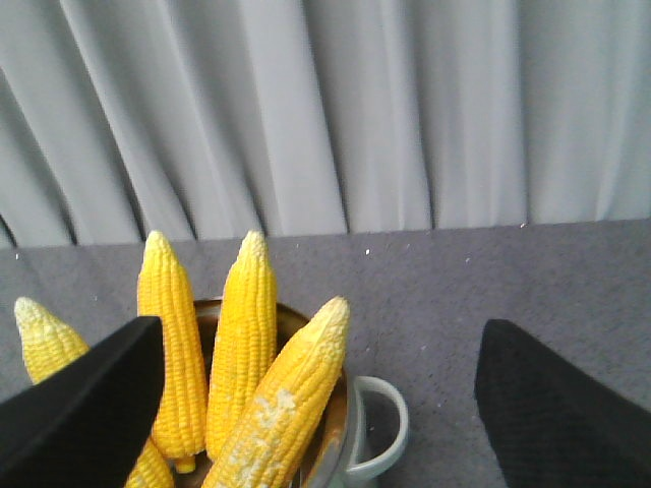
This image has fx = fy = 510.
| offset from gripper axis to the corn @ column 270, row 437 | left: 34 mm / down: 173 mm |
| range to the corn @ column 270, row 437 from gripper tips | 236 mm |
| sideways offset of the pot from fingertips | right: 6 mm |
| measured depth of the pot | 311 mm |
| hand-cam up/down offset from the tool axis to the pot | down: 175 mm |
